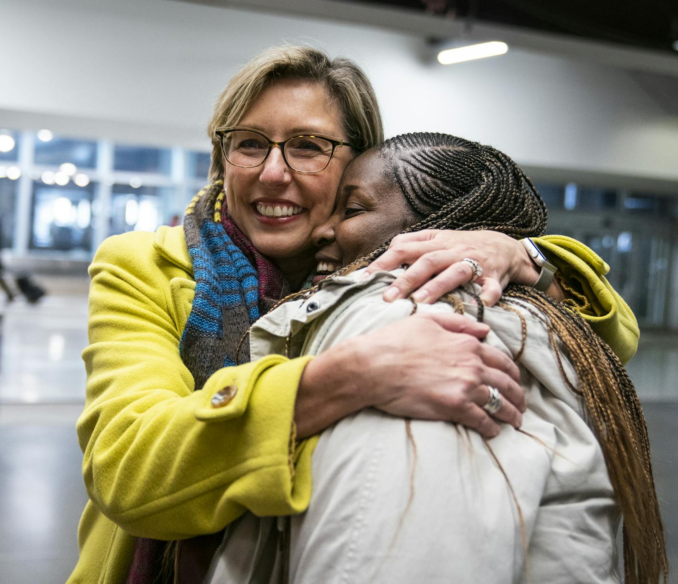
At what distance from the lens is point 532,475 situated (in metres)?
1.11

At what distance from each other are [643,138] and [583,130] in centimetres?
118

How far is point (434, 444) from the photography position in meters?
1.08

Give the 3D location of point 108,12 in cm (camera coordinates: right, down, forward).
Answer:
(-247, -299, 720)

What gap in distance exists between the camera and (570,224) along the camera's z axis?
1473cm

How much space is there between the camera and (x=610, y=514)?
3.99 feet

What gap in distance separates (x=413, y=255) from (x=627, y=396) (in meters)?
0.52

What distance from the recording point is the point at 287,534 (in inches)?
46.4

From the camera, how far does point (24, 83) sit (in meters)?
7.08

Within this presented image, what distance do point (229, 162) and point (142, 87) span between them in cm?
620

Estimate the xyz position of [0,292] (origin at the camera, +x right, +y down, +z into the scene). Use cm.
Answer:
(-841, 1, 1667)

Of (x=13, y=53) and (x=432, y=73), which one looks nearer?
(x=13, y=53)

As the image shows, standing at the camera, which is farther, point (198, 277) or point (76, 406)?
point (76, 406)

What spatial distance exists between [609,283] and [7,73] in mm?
7091

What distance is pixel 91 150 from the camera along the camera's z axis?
20906mm

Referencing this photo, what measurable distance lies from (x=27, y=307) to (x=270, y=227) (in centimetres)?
1368

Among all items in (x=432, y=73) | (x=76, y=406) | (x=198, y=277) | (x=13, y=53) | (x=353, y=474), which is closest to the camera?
(x=353, y=474)

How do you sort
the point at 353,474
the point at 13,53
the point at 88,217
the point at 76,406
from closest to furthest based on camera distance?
the point at 353,474 < the point at 76,406 < the point at 13,53 < the point at 88,217

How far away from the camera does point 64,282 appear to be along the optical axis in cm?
1977

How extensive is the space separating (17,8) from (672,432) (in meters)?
7.50

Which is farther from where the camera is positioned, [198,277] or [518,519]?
[198,277]

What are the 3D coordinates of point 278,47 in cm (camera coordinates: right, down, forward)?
(-17, -70, 193)

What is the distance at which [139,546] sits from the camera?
1.49 meters
